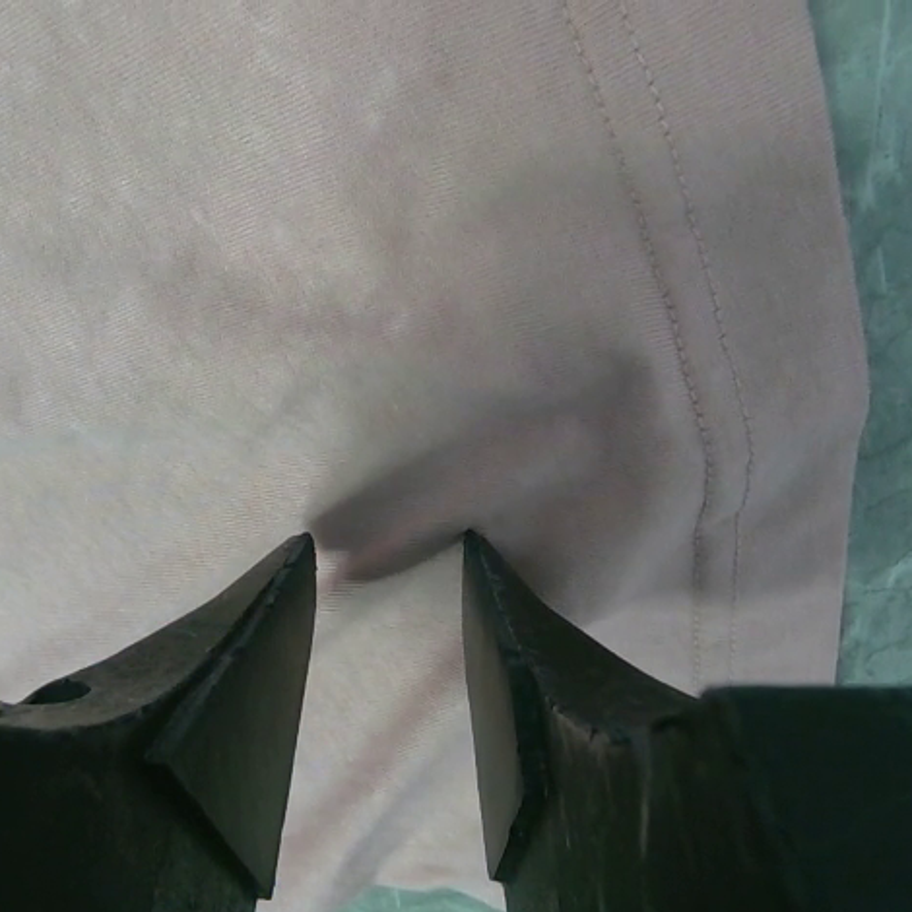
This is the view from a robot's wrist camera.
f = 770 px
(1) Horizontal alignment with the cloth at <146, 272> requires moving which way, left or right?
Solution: Going by the photo, left.
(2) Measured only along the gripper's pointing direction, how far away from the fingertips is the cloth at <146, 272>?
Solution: 0.026 metres forward.
